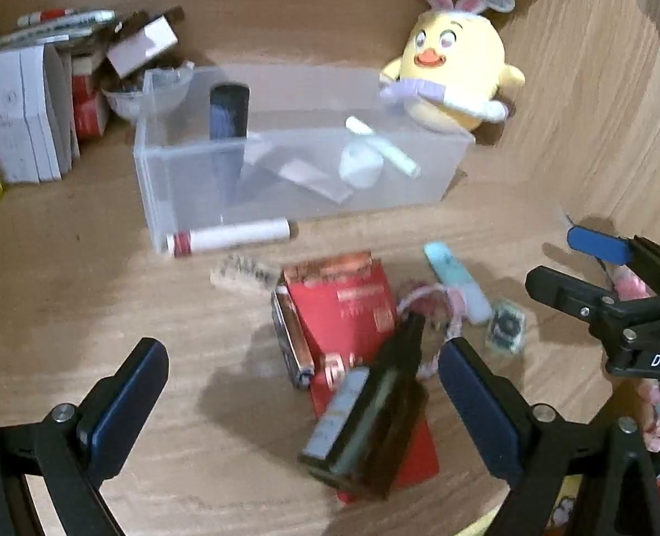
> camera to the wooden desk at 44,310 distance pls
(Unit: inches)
6.2 inches
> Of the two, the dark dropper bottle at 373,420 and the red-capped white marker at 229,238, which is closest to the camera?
The dark dropper bottle
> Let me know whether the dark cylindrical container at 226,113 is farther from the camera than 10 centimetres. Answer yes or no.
Yes
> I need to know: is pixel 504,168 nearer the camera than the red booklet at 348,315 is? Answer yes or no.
No
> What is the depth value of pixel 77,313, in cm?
16.5 centimetres
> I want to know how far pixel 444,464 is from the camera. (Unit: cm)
15.3 centimetres
